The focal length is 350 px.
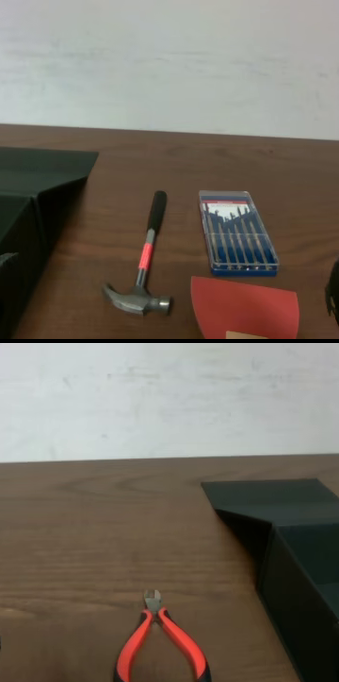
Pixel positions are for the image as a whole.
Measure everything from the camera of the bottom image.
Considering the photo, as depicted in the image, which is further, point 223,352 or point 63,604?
point 223,352

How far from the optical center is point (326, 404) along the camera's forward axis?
0.598m

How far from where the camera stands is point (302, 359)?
55.0cm

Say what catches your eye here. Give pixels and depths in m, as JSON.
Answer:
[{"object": "white wall", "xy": [143, 387], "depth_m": 0.535}, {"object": "pliers", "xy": [186, 644], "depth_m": 0.283}]

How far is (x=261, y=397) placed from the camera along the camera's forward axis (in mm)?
572

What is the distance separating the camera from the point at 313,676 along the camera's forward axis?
9.61 inches

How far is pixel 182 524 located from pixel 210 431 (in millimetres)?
220

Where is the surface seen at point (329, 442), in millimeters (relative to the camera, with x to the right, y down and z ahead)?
(294, -128, 637)

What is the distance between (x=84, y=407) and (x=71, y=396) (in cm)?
2.4

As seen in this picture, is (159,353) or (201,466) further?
(201,466)

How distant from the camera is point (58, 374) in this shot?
51.0 cm

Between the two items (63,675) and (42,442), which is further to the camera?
(42,442)

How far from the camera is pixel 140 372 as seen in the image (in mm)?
524

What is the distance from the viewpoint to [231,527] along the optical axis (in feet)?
1.452

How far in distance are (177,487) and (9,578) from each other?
27.2 cm

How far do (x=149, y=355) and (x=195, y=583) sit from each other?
353 mm

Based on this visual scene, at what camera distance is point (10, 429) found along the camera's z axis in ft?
1.776

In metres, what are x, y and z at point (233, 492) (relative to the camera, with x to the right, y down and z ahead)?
(0.093, -0.029, 0.506)
